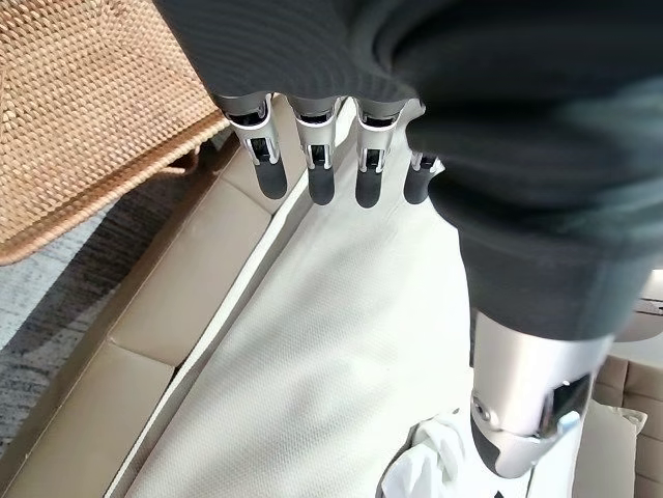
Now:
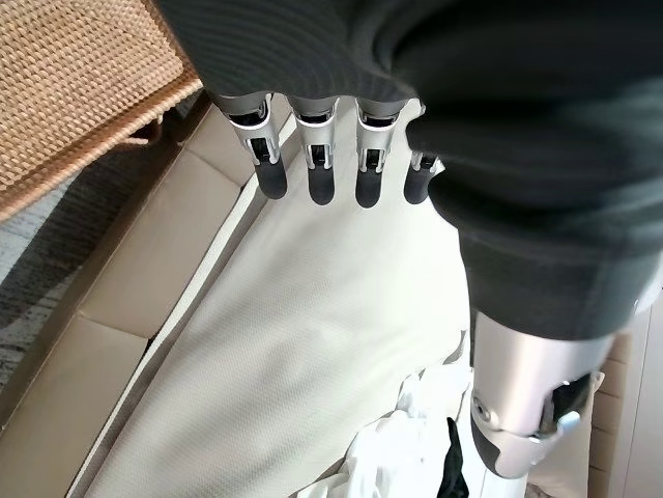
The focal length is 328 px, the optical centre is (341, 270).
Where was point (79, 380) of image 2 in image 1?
[104, 408]
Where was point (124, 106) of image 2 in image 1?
[164, 137]
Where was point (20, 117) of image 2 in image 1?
[65, 147]
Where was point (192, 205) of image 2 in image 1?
[224, 232]
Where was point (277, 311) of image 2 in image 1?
[306, 342]
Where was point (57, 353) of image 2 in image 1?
[85, 379]
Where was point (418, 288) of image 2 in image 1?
[453, 320]
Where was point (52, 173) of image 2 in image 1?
[91, 201]
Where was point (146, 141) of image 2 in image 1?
[183, 170]
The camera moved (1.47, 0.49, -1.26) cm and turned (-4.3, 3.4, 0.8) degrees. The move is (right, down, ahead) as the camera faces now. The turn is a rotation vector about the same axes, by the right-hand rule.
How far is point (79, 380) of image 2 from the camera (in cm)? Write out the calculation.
In image 1: (104, 408)
Lens distortion: small
Corrected for the turn = (104, 408) rotated by (4.3, -3.4, -0.8) degrees = (82, 389)
Disparity in y = 389 - 380 = 9 px, too small to triangulate
Depth by eye ≈ 36.3 cm
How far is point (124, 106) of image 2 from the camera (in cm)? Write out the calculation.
In image 1: (164, 137)
Lens distortion: small
Corrected for the turn = (164, 137) rotated by (4.3, -3.4, -0.8) degrees = (129, 105)
Disparity in x = 129 - 124 = 5 px, too small to triangulate
Depth by eye ≈ 42.1 cm
